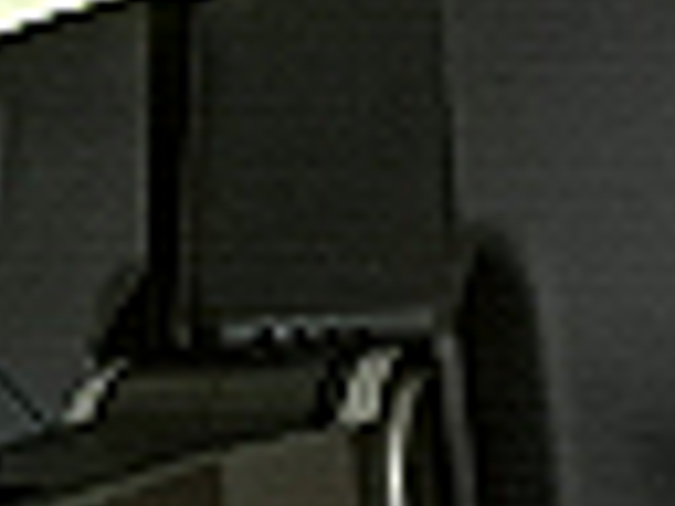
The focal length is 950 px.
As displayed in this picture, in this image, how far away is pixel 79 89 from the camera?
61.1 centimetres

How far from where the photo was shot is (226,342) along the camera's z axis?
57.1 cm

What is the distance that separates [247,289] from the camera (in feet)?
1.87

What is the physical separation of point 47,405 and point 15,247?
0.11 meters

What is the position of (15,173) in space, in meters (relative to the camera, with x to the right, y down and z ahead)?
(-0.218, -0.054, 0.628)

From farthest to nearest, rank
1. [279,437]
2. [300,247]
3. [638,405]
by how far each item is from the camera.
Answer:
[300,247] > [638,405] > [279,437]

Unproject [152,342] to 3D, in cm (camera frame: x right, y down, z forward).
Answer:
(-11.3, 5.4, 57.6)

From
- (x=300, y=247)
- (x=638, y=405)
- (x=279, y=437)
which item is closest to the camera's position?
(x=279, y=437)

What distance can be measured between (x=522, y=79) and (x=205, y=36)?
0.24 meters

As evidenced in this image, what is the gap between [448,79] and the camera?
1.612 feet

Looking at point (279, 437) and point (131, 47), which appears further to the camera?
point (131, 47)

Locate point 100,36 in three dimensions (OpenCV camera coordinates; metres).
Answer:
(-0.156, -0.142, 0.607)

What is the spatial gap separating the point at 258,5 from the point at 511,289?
268mm

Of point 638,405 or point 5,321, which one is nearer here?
point 638,405

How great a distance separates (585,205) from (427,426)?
5.23 inches

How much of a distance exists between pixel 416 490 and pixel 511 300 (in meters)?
0.11

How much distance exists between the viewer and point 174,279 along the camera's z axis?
0.58 m

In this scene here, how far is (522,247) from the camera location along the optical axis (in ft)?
1.53

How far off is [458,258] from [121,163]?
23.1cm

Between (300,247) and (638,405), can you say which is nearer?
(638,405)

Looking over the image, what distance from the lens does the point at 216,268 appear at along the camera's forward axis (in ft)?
1.91

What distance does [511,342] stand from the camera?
18.21 inches

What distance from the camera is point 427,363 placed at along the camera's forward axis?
425 mm
